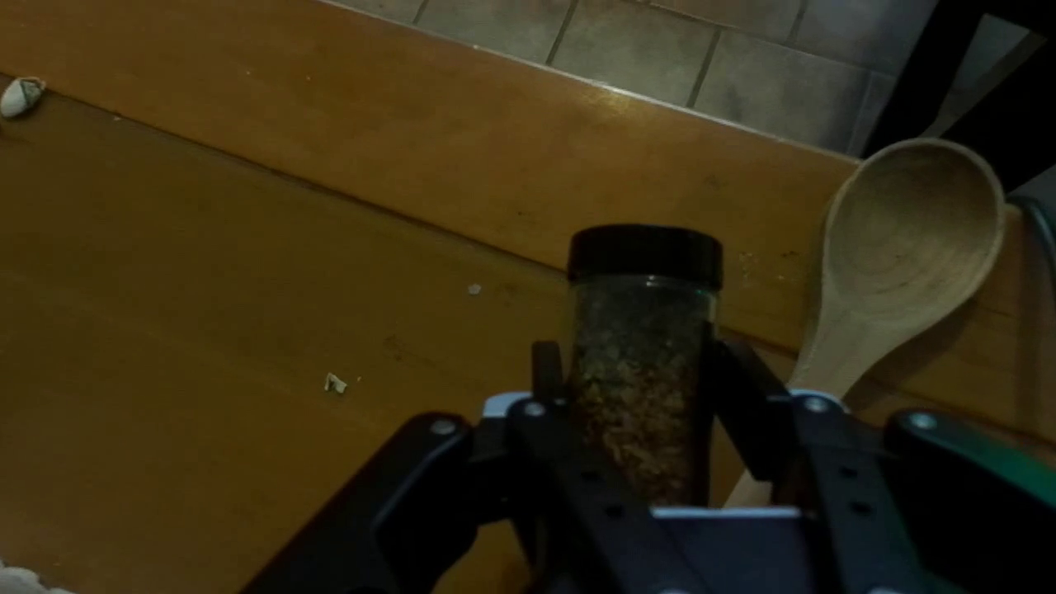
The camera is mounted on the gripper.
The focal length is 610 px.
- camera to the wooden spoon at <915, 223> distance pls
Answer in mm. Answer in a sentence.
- By my estimate, the wooden spoon at <915, 223> is 215 mm from the camera.
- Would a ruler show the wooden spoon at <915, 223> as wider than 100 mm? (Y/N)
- N
